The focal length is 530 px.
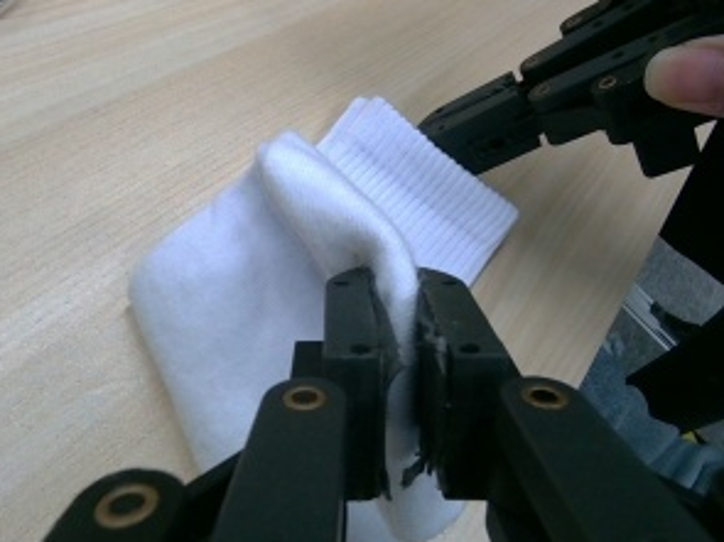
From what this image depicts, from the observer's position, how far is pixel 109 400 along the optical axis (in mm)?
138

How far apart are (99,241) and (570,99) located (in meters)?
0.151

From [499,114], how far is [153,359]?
0.136 meters

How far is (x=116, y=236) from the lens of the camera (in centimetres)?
15.7

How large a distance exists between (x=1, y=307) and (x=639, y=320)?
120.4 cm

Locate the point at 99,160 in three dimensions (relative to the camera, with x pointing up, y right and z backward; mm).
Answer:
(35, -83, -165)

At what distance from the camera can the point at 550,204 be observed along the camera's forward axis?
25.4 centimetres

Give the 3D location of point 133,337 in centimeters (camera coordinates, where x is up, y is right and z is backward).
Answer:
(-1.9, -6.4, -14.7)

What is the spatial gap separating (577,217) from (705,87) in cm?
12.3

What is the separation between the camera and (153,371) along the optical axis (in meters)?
0.146

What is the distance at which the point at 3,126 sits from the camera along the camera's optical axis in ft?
0.511

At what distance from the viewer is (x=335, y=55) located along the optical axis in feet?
0.769

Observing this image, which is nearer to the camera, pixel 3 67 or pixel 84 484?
pixel 84 484

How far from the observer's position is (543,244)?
0.786 ft

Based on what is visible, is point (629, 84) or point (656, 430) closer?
point (629, 84)

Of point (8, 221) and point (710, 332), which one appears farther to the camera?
point (710, 332)

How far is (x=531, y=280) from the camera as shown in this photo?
0.226 meters

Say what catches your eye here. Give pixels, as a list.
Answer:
- sock [246,300]
